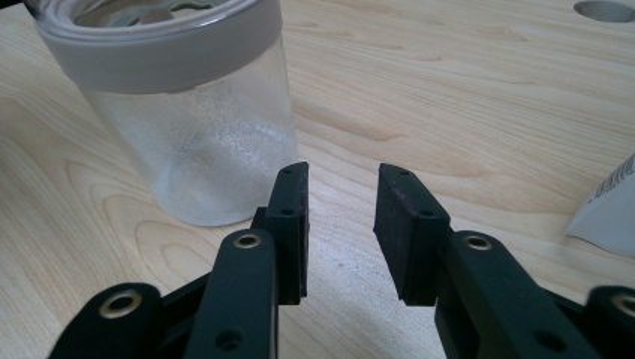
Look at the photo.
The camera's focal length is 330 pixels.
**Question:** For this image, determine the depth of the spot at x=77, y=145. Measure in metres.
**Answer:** 0.201 metres

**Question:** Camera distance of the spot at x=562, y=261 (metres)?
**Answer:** 0.136 metres

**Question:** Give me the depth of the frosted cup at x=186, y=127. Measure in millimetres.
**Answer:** 100 millimetres

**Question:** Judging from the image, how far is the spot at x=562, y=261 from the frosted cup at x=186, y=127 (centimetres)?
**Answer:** 15.6 centimetres

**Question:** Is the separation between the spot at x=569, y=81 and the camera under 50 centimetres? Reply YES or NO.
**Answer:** YES

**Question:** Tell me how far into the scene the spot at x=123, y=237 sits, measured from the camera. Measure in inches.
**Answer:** 6.1 inches

